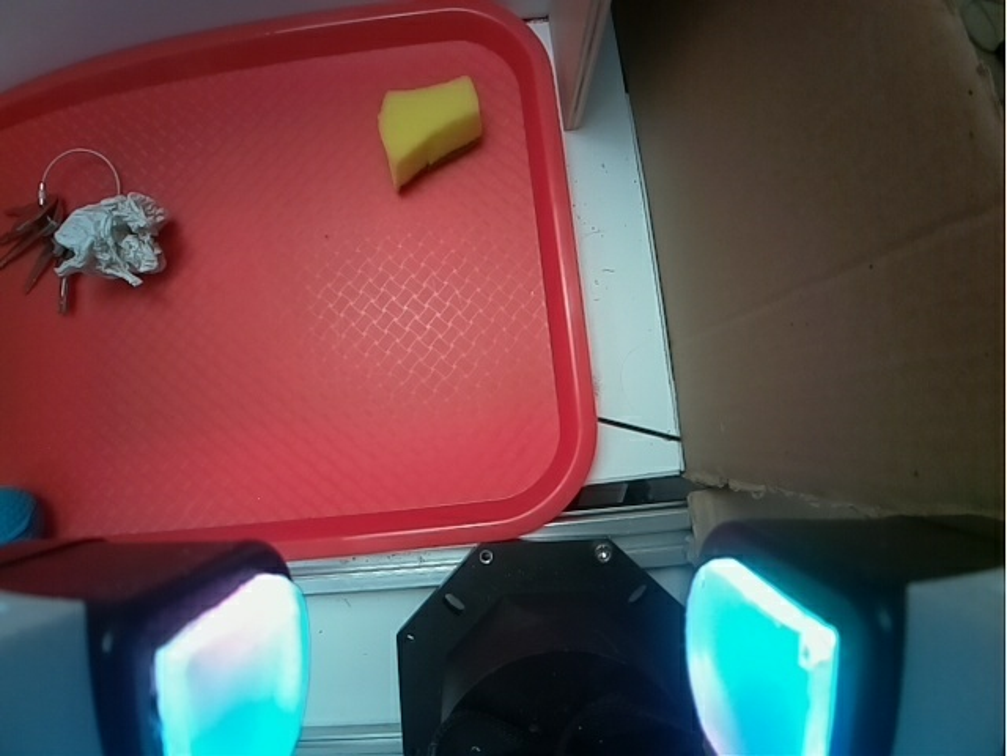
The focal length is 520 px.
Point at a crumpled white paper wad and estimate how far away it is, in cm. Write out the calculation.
Pixel: (112, 238)
Opposite edges: (105, 199), (115, 277)
Apparent span = √((115 − 105)² + (277 − 199)²) = 79 px
True span ≈ 4.4 cm
Distance = focal length × true span / apparent span = 520 × 4.4 / 79 = 29.0 cm
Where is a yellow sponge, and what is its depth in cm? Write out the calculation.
Pixel: (427, 131)
Opposite edges: (382, 144), (481, 119)
Apparent span = √((481 − 382)² + (144 − 119)²) = 102 px
True span ≈ 5.5 cm
Distance = focal length × true span / apparent span = 520 × 5.5 / 102 = 28.0 cm
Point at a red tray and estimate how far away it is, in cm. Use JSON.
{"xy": [551, 394], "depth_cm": 28.7}
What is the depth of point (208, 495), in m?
0.286
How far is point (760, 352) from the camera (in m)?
0.199
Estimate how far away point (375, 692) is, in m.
0.279
